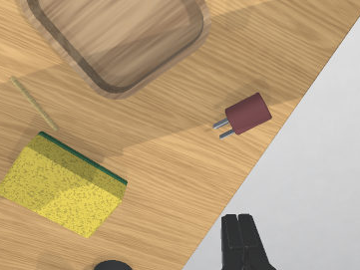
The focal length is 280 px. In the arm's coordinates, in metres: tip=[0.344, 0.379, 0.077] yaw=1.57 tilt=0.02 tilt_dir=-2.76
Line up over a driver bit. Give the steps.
Driver bit: at (34, 104)
Where the gripper would land: (217, 126)
Error right in the picture ≈ -0.163 m
Error up in the picture ≈ 0.019 m
Picture right, in the arm's axes = (cos(yaw), sin(yaw)) = (cos(1.57), sin(1.57)) = (0.001, 1.000)
Picture up, in the arm's axes = (-sin(yaw), cos(yaw)) = (-1.000, 0.001)
Move = error right · picture right + error up · picture up = -0.163 · (0.001, 1.000) + 0.019 · (-1.000, 0.001) = (-0.019, -0.163) m
New position = tip + move = (0.344, 0.379) + (-0.019, -0.163) = (0.325, 0.216) m
Distance to move = √((-0.019)² + (-0.163)²) = 0.164 m
Lined up to begin with (within 0.02 m)? 0.164 ≥ 0.02, so no
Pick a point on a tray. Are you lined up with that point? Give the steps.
Tray: at (115, 9)
Where the gripper would land: (217, 126)
Error right in the picture ≈ -0.081 m
Error up in the picture ≈ 0.097 m
Picture right, in the arm's axes = (cos(yaw), sin(yaw)) = (cos(1.57), sin(1.57)) = (0.001, 1.000)
Picture up, in the arm's axes = (-sin(yaw), cos(yaw)) = (-1.000, 0.001)
Move = error right · picture right + error up · picture up = -0.081 · (0.001, 1.000) + 0.097 · (-1.000, 0.001) = (-0.097, -0.081) m
New position = tip + move = (0.344, 0.379) + (-0.097, -0.081) = (0.247, 0.298) m
Distance to move = √((-0.097)² + (-0.081)²) = 0.126 m
Lined up (within 0.02 m)? 0.126 ≥ 0.02, so no
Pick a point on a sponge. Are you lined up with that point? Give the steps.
Sponge: at (63, 185)
Where the gripper would land: (217, 126)
Error right in the picture ≈ -0.142 m
Error up in the picture ≈ -0.052 m
Picture right, in the arm's axes = (cos(yaw), sin(yaw)) = (cos(1.57), sin(1.57)) = (0.001, 1.000)
Picture up, in the arm's axes = (-sin(yaw), cos(yaw)) = (-1.000, 0.001)
Move = error right · picture right + error up · picture up = -0.142 · (0.001, 1.000) + (-0.052) · (-1.000, 0.001) = (0.052, -0.142) m
New position = tip + move = (0.344, 0.379) + (0.052, -0.142) = (0.396, 0.237) m
Distance to move = √(0.052² + (-0.142)²) = 0.151 m
Lined up (within 0.02 m)? 0.151 ≥ 0.02, so no
